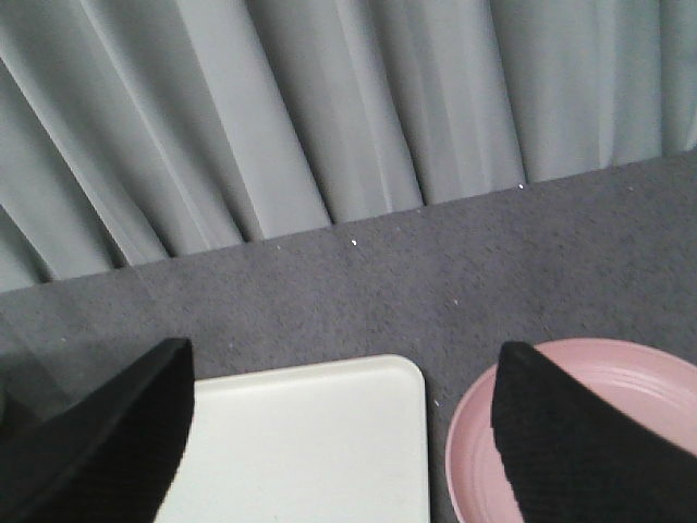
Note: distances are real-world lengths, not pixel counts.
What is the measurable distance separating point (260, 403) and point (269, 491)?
9.0 cm

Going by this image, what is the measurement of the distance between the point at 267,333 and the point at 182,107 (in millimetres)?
301

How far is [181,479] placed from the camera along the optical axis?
1.510 feet

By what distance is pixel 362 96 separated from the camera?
62.3 centimetres

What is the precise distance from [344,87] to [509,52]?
0.19 meters

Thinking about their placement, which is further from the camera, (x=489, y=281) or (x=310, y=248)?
(x=310, y=248)

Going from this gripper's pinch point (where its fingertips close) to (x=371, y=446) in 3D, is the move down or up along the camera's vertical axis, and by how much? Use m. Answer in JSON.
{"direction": "down", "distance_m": 0.130}

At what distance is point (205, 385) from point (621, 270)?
41.5cm

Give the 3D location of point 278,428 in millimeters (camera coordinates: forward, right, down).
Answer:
(471, -60, 160)

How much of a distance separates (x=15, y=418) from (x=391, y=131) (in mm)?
535

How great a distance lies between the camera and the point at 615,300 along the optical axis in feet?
1.58

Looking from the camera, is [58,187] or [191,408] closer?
[191,408]

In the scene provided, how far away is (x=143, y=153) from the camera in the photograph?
0.71 metres

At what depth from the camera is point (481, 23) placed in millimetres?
563

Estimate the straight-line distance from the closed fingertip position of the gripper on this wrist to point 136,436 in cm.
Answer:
4.7

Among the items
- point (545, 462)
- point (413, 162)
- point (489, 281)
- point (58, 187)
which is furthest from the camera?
point (58, 187)

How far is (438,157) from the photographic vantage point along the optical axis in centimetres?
68.7

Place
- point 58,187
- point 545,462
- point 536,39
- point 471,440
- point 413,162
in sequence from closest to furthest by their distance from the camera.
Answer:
point 545,462 → point 471,440 → point 536,39 → point 413,162 → point 58,187

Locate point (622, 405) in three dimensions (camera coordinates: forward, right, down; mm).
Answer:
(391, 198, 116)

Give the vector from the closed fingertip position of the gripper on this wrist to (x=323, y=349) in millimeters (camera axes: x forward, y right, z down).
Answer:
(421, -23, 75)

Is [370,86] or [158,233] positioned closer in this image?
[370,86]

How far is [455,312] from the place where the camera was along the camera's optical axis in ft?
1.74

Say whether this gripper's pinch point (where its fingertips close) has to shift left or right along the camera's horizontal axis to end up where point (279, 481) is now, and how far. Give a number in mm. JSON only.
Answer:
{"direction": "left", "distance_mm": 54}

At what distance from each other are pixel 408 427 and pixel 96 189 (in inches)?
20.84

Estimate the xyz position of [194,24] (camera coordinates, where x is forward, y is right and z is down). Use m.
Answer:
(0.591, -0.166, -0.241)

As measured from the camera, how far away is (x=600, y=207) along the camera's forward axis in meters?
0.60

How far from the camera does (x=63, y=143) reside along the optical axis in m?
0.68
